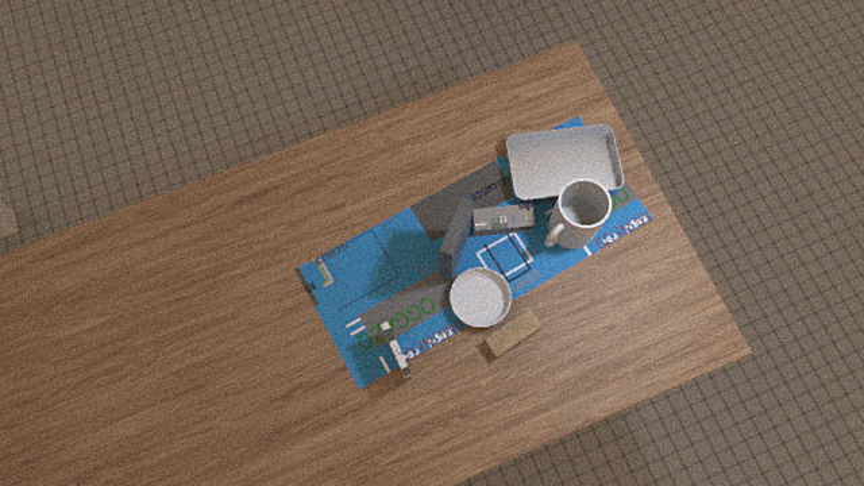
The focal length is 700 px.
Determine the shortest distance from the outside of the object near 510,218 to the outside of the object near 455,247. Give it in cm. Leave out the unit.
0.7
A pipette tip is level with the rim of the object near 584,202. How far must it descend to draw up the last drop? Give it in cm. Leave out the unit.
10.2
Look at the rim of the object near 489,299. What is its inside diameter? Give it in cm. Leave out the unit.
9.1
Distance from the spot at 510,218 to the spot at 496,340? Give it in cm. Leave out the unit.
19.6
